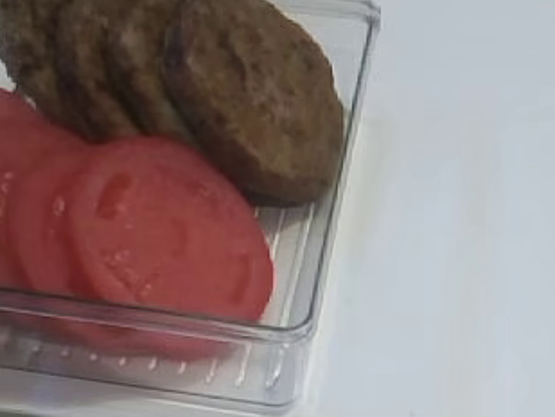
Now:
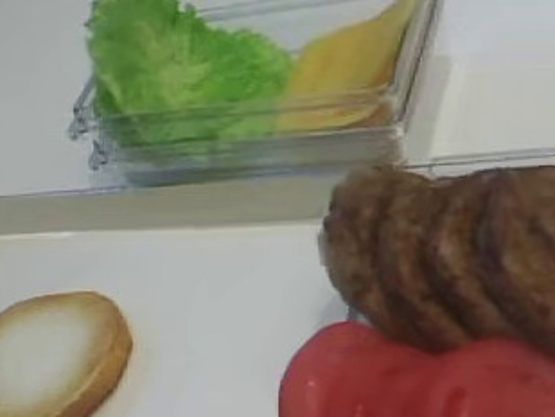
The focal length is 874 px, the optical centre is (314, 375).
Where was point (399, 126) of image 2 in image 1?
out of view
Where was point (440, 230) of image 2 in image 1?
[127, 22]
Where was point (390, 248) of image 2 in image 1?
[69, 28]
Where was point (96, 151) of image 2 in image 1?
out of view
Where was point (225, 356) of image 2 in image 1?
out of view
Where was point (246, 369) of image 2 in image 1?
out of view
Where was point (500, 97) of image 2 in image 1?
out of view
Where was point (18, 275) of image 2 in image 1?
out of view
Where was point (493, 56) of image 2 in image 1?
out of view
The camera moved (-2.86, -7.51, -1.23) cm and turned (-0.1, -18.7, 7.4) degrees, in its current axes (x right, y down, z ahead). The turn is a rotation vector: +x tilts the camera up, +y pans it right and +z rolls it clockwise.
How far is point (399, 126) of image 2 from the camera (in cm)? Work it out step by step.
Same point in image 1: out of view, so can't triangulate
Estimated depth ≈ 44.4 cm
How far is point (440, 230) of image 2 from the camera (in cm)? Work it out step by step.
Same point in image 1: (127, 22)
Lens distortion: small
Corrected for the turn = (127, 22) rotated by (0.1, 18.7, -7.4) degrees = (372, 37)
Shift in y = 37 - 230 = -193 px
Pixels from centre = 37 - 375 = -338 px
Depth = (focal length · move down - pixels from centre · move ahead) / shift = (874 · (-7.51) - (-338) · (-1.23)) / (-193) = (-6563.74 - 415.74) / (-193) = -6979.48 / (-193) = 36.2 cm
